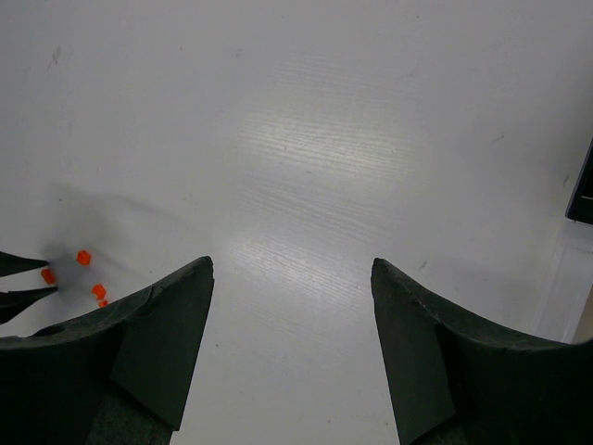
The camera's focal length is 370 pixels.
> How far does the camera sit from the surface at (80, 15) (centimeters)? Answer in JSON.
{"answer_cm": 49}
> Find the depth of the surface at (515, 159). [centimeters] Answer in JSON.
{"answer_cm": 27}
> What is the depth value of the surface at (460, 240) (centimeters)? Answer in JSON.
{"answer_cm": 29}
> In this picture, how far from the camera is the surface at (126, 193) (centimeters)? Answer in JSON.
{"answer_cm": 47}
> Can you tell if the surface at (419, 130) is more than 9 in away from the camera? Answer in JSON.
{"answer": true}
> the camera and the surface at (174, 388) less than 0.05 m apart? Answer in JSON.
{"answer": false}
